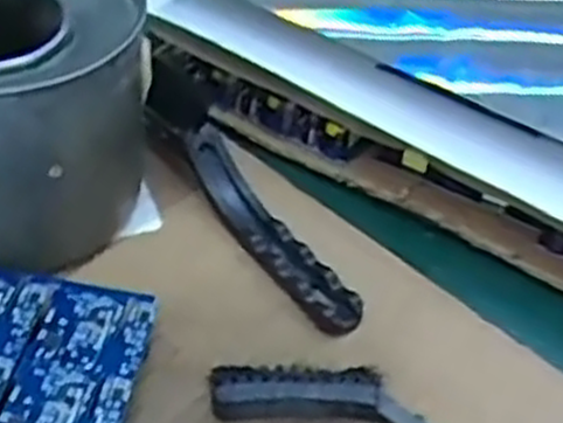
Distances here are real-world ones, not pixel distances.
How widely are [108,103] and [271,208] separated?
0.381 feet

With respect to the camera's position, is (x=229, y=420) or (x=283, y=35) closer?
(x=229, y=420)

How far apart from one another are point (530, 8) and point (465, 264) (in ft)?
0.571

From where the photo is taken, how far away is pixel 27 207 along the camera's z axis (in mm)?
391

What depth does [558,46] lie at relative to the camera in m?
0.508

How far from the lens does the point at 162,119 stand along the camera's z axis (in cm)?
48.7

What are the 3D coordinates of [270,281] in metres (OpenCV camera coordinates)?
(-0.005, 0.033, 0.439)

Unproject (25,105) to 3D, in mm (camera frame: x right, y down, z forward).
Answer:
(-101, -42, 358)

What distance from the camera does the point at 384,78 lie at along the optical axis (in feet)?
1.613

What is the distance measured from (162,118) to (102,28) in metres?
0.073

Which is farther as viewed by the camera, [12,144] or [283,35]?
[283,35]

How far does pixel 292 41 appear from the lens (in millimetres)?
503

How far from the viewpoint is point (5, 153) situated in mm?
371

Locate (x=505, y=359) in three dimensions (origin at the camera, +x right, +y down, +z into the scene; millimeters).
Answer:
(103, 68, 422)

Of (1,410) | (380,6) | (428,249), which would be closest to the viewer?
(1,410)

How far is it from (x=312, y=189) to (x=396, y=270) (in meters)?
0.075

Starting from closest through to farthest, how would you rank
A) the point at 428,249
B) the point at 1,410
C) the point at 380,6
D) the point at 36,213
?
the point at 1,410
the point at 36,213
the point at 428,249
the point at 380,6

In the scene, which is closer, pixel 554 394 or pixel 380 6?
pixel 554 394

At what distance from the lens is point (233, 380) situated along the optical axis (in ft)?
1.255

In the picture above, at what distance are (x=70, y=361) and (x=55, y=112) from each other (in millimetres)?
102

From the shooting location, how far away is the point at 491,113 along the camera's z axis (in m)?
0.465

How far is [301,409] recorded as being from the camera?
379 mm

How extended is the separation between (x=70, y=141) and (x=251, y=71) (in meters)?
0.159
